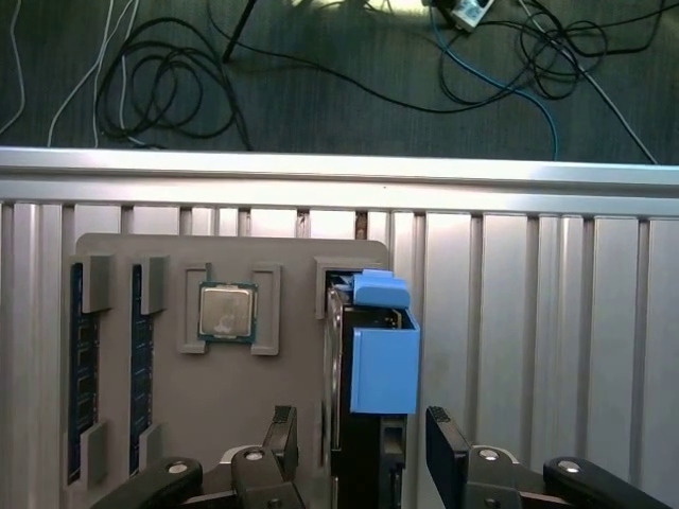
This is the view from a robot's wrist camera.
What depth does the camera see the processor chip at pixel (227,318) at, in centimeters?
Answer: about 26.5 cm
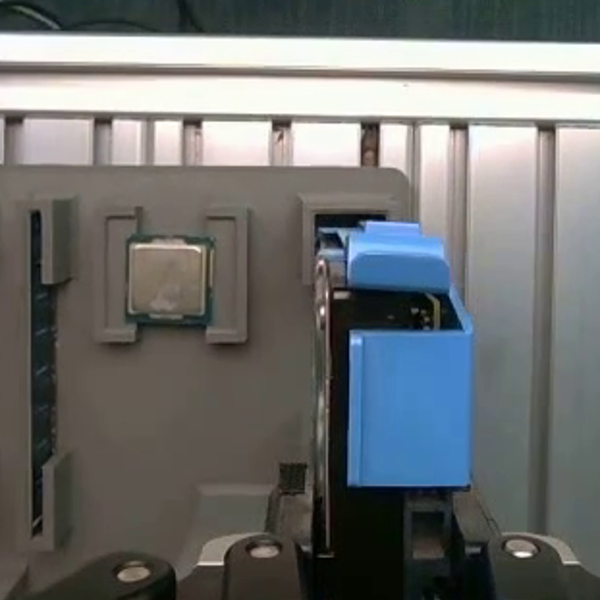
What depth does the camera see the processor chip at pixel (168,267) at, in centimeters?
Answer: about 32.1 cm
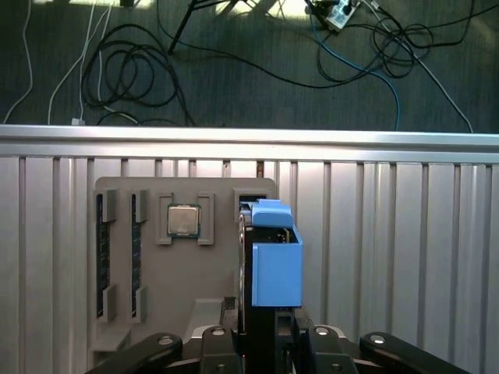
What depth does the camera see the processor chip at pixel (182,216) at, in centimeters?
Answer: about 34.2 cm
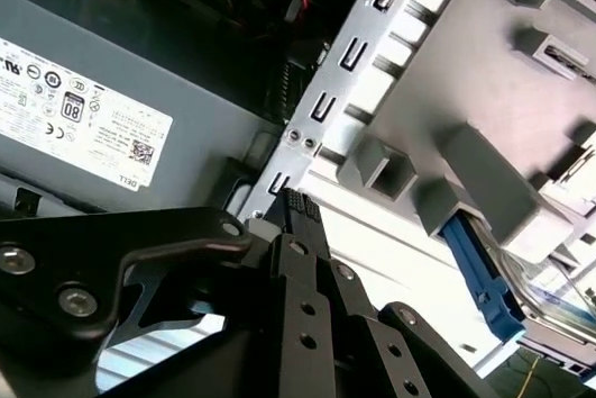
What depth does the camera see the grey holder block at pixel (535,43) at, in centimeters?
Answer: about 28.8 cm
